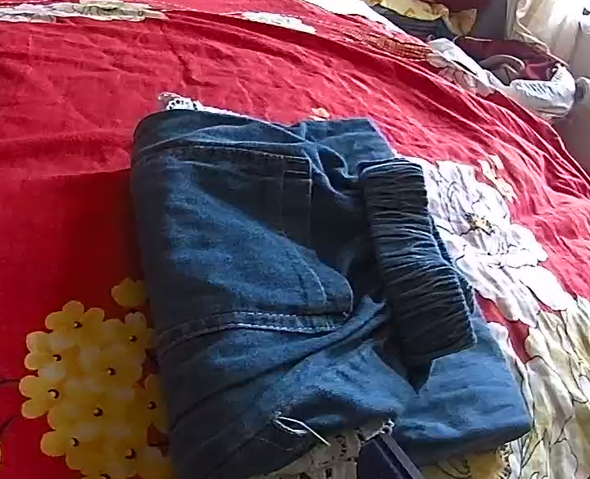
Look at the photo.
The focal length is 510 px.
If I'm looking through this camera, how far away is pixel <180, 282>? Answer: 0.184 meters
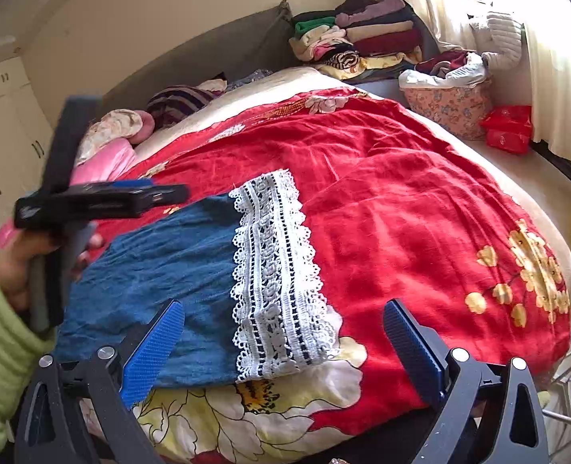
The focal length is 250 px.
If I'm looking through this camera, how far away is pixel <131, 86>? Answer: 1.670 meters
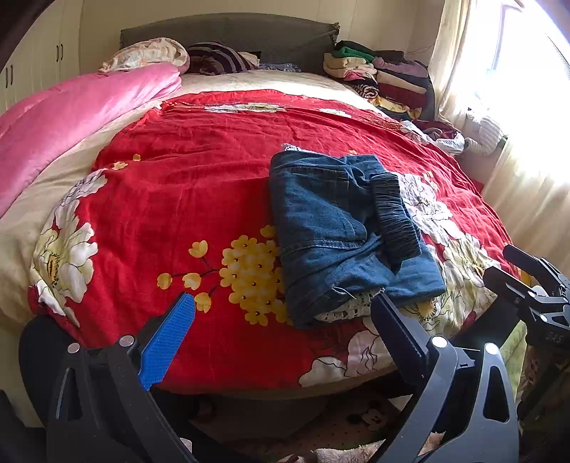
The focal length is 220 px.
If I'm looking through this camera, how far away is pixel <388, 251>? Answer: 0.182 meters
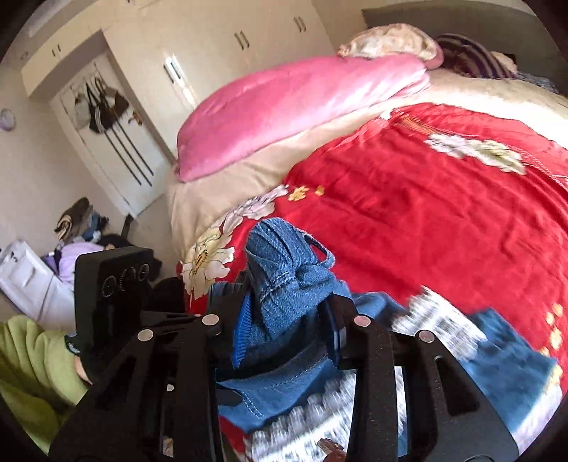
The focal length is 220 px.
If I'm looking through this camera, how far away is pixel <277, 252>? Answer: 0.111 meters
